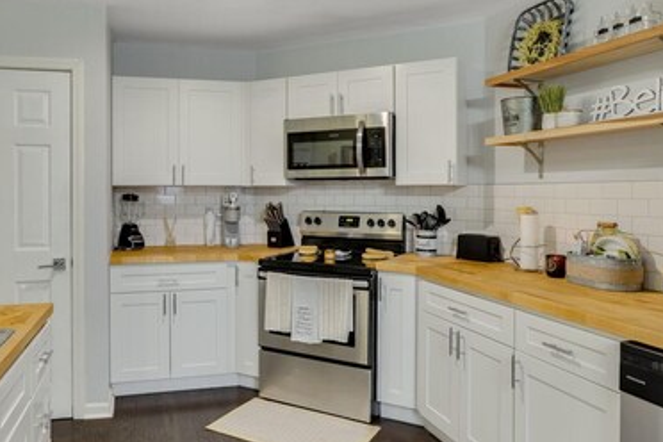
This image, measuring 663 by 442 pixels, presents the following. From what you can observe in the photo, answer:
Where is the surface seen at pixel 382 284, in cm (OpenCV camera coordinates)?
(28, 35, 315)

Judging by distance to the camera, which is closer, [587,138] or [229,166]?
[587,138]

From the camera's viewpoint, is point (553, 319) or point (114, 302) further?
point (114, 302)

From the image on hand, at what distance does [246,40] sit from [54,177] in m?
1.67

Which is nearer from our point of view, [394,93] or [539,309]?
[539,309]

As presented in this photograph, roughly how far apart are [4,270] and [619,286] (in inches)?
120

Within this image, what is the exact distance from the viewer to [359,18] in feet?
11.3

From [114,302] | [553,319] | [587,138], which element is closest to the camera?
[553,319]

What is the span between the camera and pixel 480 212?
3.49m

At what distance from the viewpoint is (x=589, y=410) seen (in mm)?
1976

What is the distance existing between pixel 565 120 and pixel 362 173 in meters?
1.24

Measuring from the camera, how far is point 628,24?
236cm

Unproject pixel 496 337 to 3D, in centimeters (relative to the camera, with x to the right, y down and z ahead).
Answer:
(69, 49, 243)

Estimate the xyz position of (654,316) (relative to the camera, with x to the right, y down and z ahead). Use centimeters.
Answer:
(105, 31, 192)

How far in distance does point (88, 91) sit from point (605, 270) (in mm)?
2777

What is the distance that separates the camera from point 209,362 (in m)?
3.51

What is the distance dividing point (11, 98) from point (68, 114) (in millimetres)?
311

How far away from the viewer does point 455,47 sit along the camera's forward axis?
3.58 meters

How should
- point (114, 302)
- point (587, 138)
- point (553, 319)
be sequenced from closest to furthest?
point (553, 319), point (587, 138), point (114, 302)

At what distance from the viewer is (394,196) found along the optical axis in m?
3.81

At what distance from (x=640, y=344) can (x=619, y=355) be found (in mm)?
89

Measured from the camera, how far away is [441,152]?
3.38 metres

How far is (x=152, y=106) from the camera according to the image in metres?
3.61
